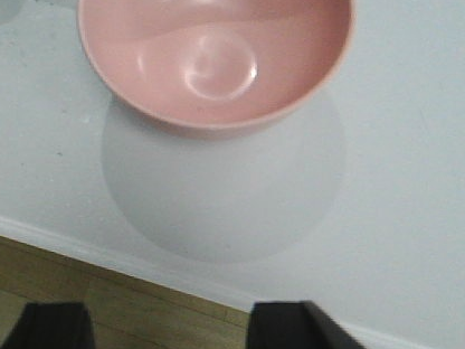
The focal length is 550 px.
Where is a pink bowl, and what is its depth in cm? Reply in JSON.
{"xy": [214, 35], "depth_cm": 33.3}
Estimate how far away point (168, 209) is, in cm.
29.8
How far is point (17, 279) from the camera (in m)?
1.083
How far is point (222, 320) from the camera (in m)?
1.037
